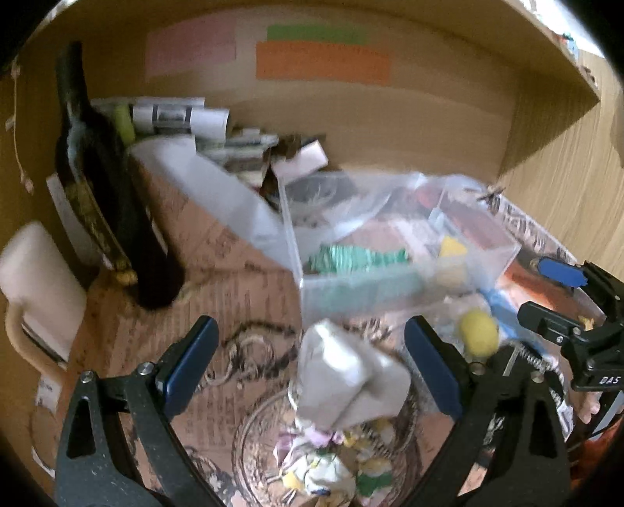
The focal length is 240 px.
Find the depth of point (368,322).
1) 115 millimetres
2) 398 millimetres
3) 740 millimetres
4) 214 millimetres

4)

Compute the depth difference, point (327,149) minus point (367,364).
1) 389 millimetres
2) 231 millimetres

2)

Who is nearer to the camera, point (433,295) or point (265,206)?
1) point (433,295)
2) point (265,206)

1)

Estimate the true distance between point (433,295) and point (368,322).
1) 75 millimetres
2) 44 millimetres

1)

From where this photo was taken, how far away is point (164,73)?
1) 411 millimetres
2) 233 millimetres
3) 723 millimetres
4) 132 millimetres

2)

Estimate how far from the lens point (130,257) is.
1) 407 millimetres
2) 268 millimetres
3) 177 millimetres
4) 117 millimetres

3)

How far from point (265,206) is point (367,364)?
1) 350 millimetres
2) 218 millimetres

2)

